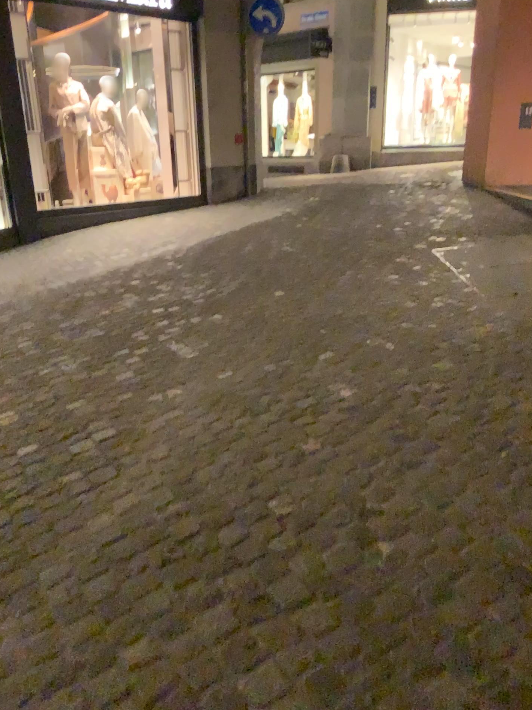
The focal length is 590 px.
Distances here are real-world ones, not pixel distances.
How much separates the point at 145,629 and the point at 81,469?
963 millimetres

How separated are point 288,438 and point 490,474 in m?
0.79

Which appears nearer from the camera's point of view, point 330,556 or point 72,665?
point 72,665

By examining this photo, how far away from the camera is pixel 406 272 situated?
4.55 m

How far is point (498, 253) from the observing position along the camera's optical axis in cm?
486

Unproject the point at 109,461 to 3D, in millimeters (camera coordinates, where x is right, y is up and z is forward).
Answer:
(-646, -437, 2453)

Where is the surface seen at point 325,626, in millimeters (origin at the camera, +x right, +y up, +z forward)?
(153, -703, 1546)

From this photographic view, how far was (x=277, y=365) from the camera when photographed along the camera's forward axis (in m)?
3.15

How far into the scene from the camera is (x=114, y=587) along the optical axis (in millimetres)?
1763

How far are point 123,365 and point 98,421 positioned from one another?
67cm

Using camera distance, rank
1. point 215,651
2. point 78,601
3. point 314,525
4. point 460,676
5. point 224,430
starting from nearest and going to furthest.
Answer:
point 460,676, point 215,651, point 78,601, point 314,525, point 224,430

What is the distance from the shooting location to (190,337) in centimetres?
373

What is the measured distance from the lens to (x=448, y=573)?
1662 millimetres

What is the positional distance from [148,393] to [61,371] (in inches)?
29.7

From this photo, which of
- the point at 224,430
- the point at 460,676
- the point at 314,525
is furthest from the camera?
the point at 224,430

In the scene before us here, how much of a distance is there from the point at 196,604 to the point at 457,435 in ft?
3.95

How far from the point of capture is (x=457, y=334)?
10.9 feet

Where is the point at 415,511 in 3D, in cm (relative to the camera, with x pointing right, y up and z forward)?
(48, -50, 192)

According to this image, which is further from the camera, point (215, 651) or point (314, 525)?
point (314, 525)

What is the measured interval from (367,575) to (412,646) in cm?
26

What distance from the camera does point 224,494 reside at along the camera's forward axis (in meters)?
2.14

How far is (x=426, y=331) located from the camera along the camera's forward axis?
340cm

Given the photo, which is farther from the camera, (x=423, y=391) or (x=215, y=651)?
(x=423, y=391)
